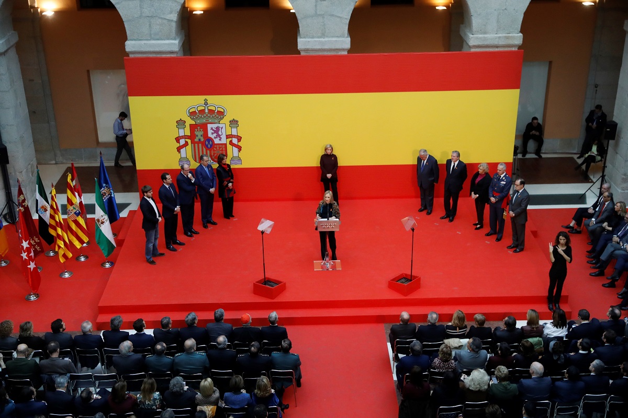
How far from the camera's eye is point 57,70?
1889 cm

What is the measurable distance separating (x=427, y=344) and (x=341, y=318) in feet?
7.54

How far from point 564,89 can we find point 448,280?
893 centimetres

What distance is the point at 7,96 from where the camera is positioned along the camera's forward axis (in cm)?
1553

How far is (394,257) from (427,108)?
3859 millimetres

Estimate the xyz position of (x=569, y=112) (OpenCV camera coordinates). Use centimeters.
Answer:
(709, -270, 1942)

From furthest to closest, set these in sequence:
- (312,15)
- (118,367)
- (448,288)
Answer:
(312,15)
(448,288)
(118,367)

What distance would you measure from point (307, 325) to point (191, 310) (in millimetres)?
2094

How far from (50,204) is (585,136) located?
13.6 meters

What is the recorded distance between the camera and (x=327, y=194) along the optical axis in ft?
40.9

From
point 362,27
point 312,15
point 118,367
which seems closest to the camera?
point 118,367

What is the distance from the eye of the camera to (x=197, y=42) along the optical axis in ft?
61.7

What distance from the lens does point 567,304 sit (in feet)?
40.9

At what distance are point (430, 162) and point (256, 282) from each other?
4981 millimetres

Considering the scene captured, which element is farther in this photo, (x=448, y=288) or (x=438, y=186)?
(x=438, y=186)

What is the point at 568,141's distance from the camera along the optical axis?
19.7 metres

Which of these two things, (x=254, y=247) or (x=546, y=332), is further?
(x=254, y=247)

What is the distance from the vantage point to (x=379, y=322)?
1231 cm

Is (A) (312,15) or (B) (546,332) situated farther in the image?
(A) (312,15)

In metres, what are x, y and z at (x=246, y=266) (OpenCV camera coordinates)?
(-1.31, 1.11, 13.55)

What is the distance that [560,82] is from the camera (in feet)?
62.8

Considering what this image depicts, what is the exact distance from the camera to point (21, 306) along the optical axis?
12859mm

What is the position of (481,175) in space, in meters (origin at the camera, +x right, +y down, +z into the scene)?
(3.43, -0.69, 14.27)
